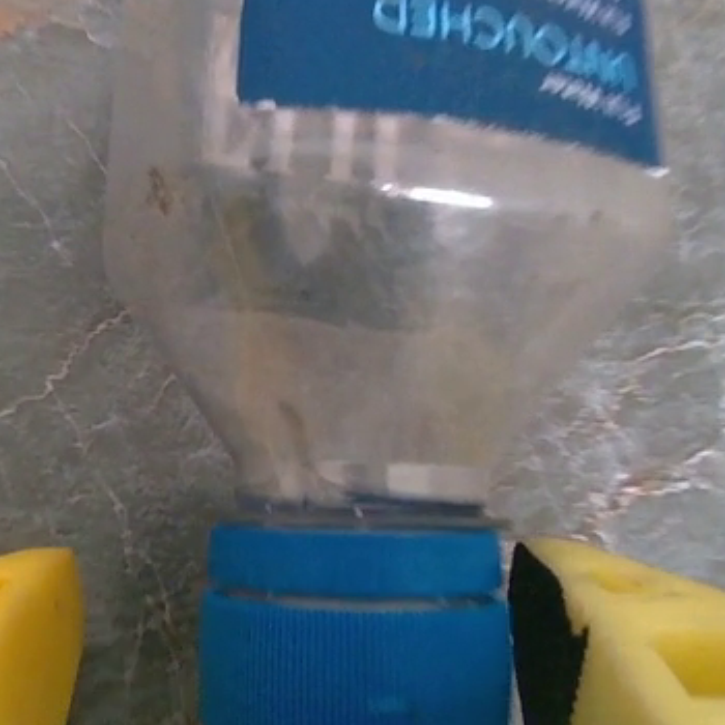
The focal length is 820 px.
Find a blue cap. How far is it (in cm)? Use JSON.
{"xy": [353, 645], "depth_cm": 6.8}
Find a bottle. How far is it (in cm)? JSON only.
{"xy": [388, 199], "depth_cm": 6.5}
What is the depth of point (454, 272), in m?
0.068
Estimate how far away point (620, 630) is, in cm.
6.9
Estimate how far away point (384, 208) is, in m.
0.065
